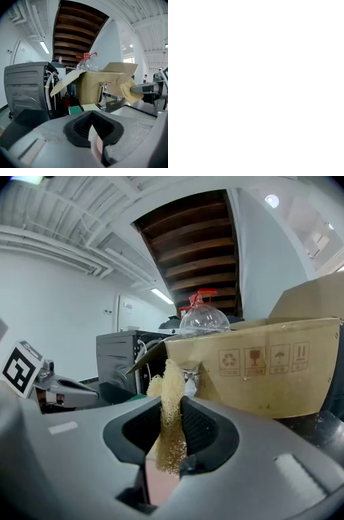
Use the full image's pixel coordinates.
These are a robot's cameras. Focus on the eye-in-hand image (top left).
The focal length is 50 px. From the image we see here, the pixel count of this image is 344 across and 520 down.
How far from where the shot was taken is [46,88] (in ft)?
1.10

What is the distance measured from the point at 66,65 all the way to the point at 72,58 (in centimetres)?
41.6

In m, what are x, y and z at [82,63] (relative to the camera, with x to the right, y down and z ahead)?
(-0.016, -0.185, 0.438)

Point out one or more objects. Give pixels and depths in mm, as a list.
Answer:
- sponge (127, 92): 158 mm

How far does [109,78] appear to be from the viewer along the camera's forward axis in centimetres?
32.0

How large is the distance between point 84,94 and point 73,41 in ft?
5.80

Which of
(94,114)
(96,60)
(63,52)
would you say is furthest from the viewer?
(63,52)

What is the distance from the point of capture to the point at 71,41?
1.33 meters

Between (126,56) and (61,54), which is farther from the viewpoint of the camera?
(126,56)

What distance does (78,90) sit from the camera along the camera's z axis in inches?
18.34

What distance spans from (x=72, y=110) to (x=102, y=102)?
0.588 ft

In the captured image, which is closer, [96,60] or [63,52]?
[96,60]

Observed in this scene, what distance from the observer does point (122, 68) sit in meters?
0.57

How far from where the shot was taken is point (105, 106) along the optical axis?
0.29 meters

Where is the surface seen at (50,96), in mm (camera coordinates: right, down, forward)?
(-284, 105, 370)

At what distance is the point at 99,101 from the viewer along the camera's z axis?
30.0 cm

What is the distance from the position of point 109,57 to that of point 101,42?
26.60 inches

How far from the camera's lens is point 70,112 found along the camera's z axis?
21.6cm
